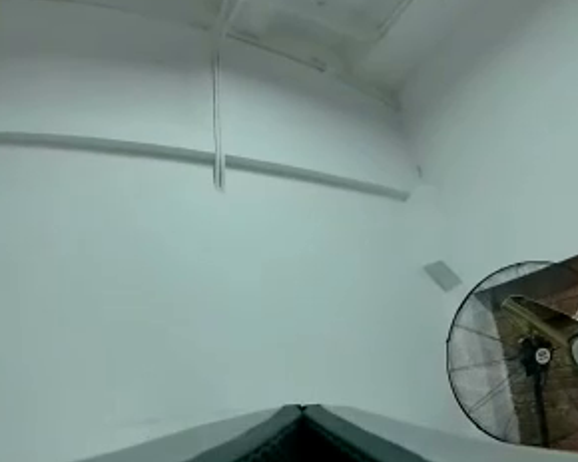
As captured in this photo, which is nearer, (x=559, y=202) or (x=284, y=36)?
(x=559, y=202)

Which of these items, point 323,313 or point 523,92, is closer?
point 323,313

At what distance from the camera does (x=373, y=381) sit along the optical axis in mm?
1280

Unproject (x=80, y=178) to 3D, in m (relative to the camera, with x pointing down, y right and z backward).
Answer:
(-0.239, -0.881, -1.138)

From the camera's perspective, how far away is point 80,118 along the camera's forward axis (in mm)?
1190

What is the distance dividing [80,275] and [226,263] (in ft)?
1.884

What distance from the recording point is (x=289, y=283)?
1330 mm

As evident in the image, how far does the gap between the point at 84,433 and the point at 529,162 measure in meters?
2.396

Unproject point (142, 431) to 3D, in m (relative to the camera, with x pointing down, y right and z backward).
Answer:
(0.676, -0.509, -0.841)

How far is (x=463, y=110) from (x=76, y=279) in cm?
237.0

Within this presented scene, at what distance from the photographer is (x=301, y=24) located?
202.0cm

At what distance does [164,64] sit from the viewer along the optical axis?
1.535 m

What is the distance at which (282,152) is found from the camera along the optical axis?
1.585m

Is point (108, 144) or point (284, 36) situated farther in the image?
point (284, 36)

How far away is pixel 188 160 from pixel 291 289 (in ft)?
2.566

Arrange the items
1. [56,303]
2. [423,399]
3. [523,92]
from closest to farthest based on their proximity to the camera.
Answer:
[56,303] → [423,399] → [523,92]

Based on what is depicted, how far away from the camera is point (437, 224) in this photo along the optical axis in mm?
1839

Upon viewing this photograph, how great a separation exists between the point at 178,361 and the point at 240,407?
29.0 cm

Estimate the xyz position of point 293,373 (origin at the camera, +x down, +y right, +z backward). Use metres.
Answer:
(0.587, 0.019, -1.153)

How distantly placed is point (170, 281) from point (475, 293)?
1.429 m

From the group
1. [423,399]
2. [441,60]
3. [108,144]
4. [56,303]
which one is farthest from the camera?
[441,60]

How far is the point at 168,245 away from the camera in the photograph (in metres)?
1.178

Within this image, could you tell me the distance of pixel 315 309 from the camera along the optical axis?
1324 millimetres
